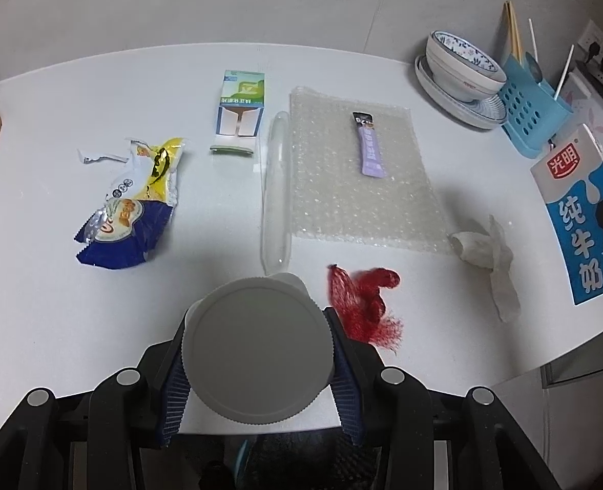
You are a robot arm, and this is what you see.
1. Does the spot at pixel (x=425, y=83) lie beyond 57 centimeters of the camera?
no
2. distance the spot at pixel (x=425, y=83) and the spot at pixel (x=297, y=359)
about 50.1 centimeters
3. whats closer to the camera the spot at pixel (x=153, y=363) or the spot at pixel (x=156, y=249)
the spot at pixel (x=153, y=363)
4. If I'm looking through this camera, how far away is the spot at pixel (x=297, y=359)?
about 7.4 centimeters
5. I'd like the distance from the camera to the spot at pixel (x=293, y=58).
about 44.5 centimeters
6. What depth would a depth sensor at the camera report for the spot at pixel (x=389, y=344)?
about 26.6 centimeters
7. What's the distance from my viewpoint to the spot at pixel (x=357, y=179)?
about 34.0 centimeters
